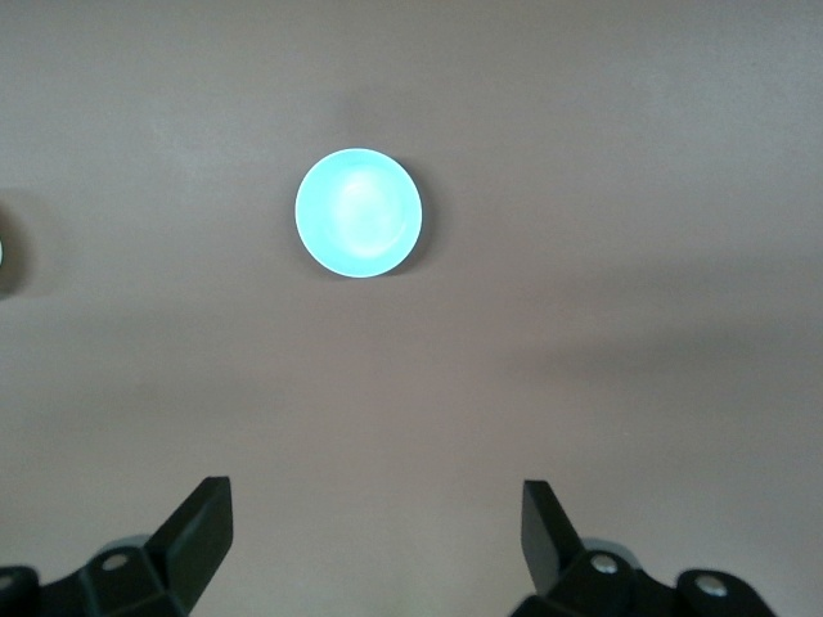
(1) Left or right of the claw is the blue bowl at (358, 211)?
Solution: left
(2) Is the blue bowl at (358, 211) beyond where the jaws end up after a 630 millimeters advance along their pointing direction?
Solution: No
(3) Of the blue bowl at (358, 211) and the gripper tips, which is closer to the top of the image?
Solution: The blue bowl at (358, 211)
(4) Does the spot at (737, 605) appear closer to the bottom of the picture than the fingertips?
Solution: Yes
